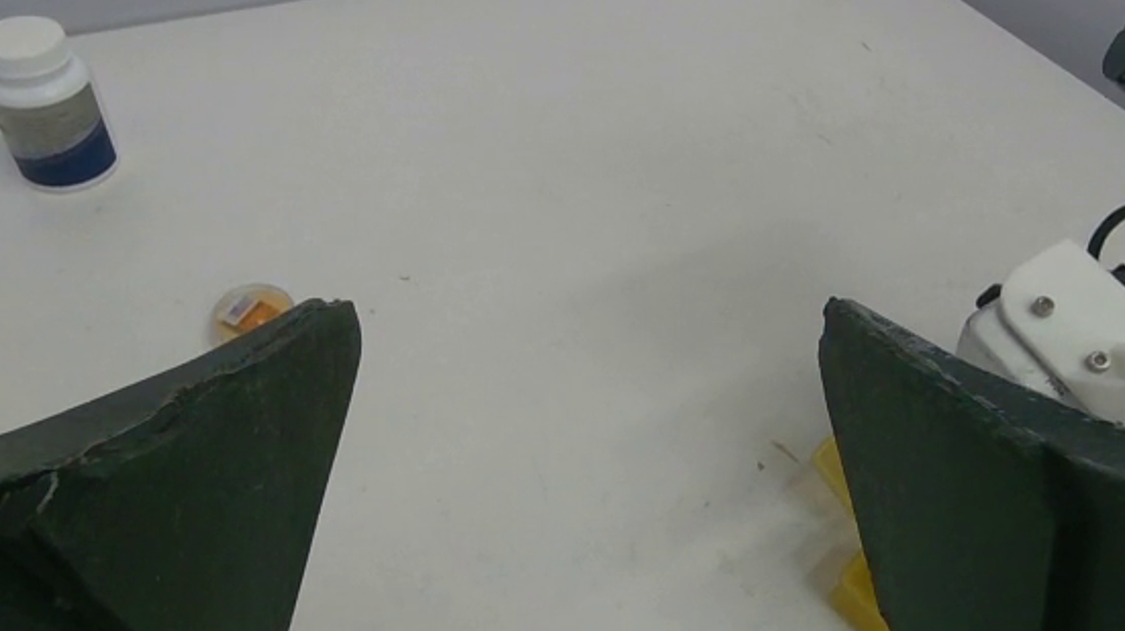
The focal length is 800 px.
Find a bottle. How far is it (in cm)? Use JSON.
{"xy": [39, 94], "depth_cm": 39.9}
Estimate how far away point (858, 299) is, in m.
0.470
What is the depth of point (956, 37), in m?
0.708
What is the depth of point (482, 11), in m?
0.630
